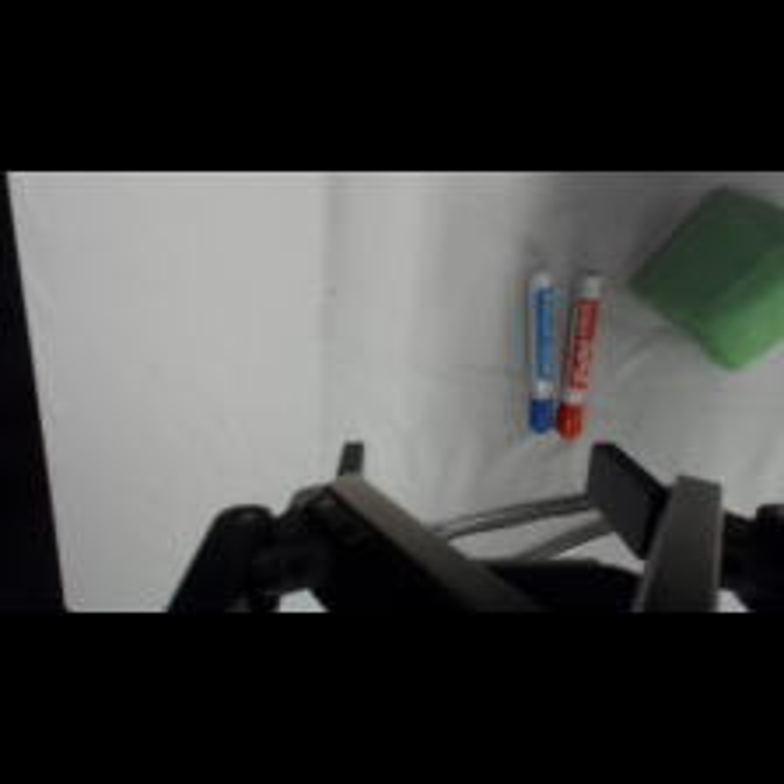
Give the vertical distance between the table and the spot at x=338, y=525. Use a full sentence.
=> Relative to the table, the height of the spot at x=338, y=525 is 26.9 cm.
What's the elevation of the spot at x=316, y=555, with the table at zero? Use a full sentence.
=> Measured up from the table, the spot at x=316, y=555 is at 27.0 cm.
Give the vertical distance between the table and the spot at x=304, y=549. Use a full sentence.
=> Relative to the table, the height of the spot at x=304, y=549 is 27.2 cm.
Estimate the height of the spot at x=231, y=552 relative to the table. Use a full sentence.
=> Relative to the table, the height of the spot at x=231, y=552 is 28.4 cm.
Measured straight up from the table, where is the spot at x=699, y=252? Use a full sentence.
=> Relative to the table, the height of the spot at x=699, y=252 is 2.3 cm.
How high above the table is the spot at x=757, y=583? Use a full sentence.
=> Measured up from the table, the spot at x=757, y=583 is at 24.4 cm.
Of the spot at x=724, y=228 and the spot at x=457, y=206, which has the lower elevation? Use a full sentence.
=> The one that's lower is the spot at x=457, y=206.
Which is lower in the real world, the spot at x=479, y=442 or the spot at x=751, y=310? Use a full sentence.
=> The one that's lower is the spot at x=479, y=442.
